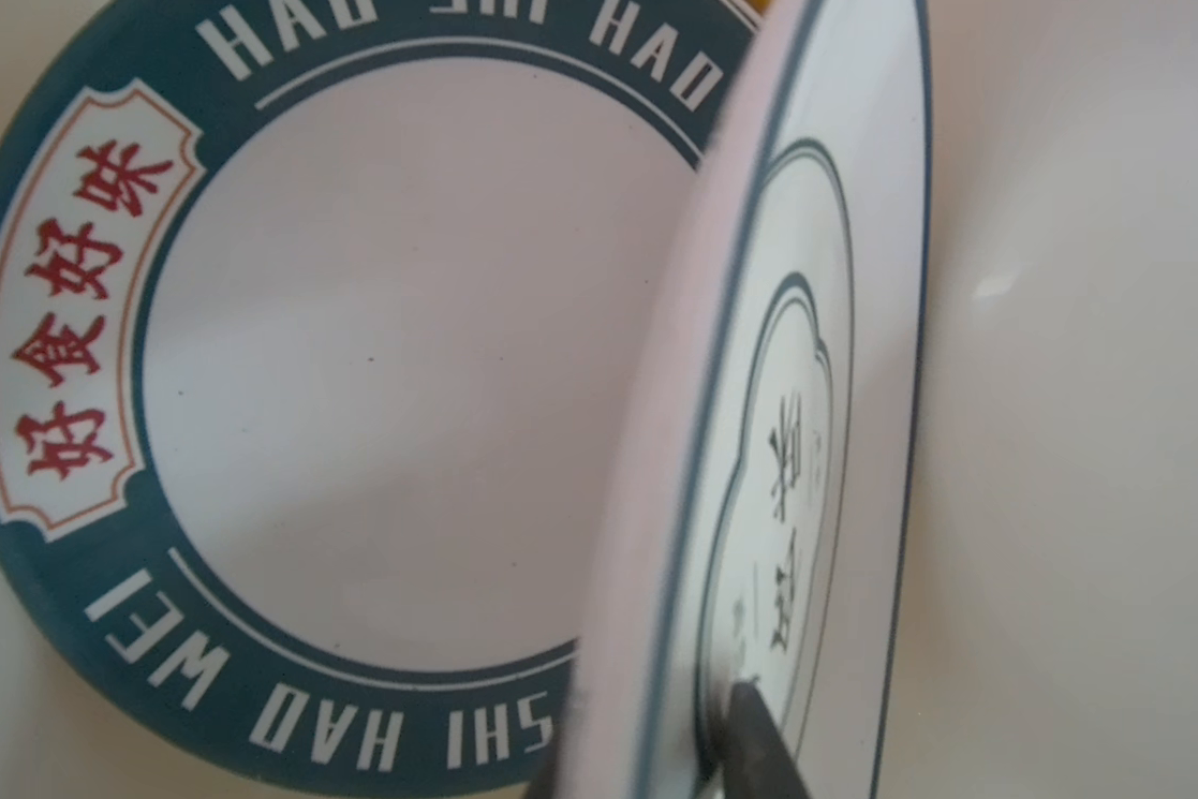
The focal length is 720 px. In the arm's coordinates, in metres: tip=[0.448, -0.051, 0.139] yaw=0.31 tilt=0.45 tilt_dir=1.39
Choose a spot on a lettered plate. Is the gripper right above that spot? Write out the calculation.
Lettered plate: pixel (336, 190)
Where the gripper would land: (668, 719)
Offset right in the picture ≈ -0.055 m
Offset up in the picture ≈ 0.070 m
Picture right, in the arm's axes = (cos(yaw), sin(yaw)) = (cos(0.31), sin(0.31)) = (0.952, 0.305)
Picture up, in the arm's axes = (-sin(yaw), cos(yaw)) = (-0.305, 0.952)
Move = offset right * picture right + offset up * picture up = -0.055 * (0.952, 0.305) + 0.070 * (-0.305, 0.952) = (-0.074, 0.050) m
New position = tip + move = (0.448, -0.051) + (-0.074, 0.050) = (0.374, -0.001) m
Distance to move = sqrt((-0.074)^2 + 0.050^2) = 0.089 m
Lined up (within 0.02 m)? 0.089 >= 0.02, so no
